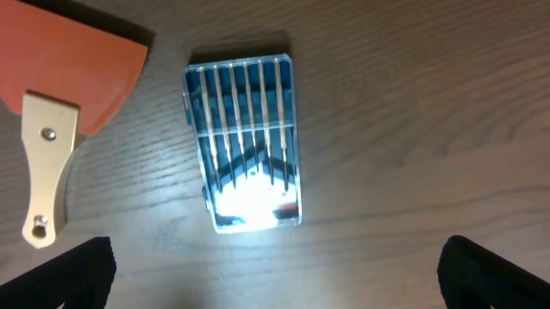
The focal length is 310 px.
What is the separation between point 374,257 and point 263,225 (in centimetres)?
11.4

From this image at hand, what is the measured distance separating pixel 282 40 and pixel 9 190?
0.238m

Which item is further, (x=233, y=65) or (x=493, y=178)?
(x=493, y=178)

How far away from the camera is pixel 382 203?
10.58 inches

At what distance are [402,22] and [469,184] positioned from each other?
15.1cm

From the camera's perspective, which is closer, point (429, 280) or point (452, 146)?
point (452, 146)

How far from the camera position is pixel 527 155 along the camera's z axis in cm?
26.1

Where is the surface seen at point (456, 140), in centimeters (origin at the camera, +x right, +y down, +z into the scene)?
(14.2, -1.1, 24.9)

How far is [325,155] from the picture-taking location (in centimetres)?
24.3

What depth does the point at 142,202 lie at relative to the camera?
247 mm

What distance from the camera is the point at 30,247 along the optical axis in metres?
0.256

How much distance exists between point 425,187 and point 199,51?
0.689 ft

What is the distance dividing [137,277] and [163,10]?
0.761 ft

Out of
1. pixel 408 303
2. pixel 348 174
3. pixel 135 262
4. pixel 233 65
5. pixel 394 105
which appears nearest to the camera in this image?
pixel 233 65

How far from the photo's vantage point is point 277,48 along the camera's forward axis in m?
0.205

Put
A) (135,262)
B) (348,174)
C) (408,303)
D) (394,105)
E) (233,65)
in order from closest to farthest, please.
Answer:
(233,65) < (394,105) < (348,174) < (135,262) < (408,303)

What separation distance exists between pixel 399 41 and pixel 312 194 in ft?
0.426

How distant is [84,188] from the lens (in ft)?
0.777

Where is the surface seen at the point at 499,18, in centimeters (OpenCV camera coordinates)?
(14.9, -9.0, 21.1)

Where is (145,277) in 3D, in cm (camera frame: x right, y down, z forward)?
(-12.0, 11.4, 28.2)

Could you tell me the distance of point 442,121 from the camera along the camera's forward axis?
0.788 ft

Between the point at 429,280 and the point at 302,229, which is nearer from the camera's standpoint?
the point at 302,229

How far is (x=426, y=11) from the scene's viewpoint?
20.4 centimetres
